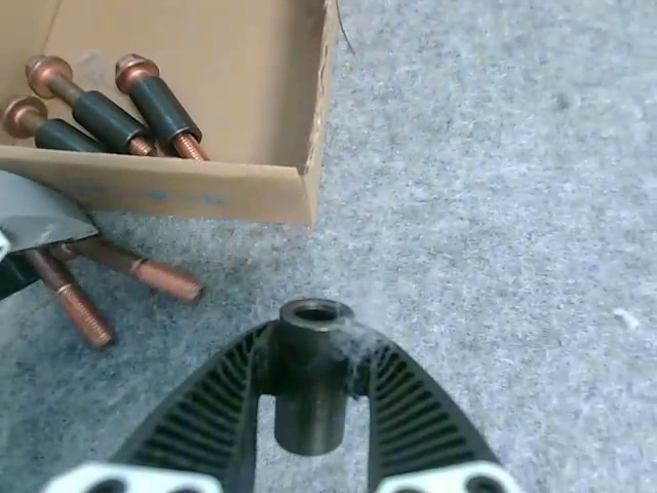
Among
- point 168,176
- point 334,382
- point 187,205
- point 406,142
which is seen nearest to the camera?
point 334,382

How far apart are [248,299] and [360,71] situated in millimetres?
122

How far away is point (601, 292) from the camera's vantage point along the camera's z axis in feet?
0.64

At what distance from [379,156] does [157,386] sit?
0.14 meters

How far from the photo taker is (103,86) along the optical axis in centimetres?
22.6

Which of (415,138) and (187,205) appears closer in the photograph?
(187,205)

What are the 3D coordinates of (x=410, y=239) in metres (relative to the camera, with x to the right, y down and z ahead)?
(0.030, -0.003, 0.203)

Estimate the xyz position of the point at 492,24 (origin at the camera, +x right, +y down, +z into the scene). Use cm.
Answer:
(7.5, -11.0, 23.1)

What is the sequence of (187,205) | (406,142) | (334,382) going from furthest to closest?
(406,142), (187,205), (334,382)

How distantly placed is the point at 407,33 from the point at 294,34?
0.06 metres

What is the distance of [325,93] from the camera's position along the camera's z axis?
0.629 ft

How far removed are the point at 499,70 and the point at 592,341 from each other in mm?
131

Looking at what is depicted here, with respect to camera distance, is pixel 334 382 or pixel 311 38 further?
pixel 311 38

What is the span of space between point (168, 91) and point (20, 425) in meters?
0.15

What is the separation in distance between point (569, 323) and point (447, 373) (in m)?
0.06

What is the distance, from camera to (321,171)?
0.700ft

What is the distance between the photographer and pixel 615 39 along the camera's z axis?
0.23 meters

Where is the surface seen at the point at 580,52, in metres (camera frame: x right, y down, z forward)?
(0.116, -0.094, 0.225)

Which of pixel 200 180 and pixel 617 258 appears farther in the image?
pixel 617 258

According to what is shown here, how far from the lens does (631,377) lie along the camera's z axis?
185 millimetres

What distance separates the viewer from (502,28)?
0.23 meters

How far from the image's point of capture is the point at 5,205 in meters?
0.15

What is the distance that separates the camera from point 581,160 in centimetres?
21.0
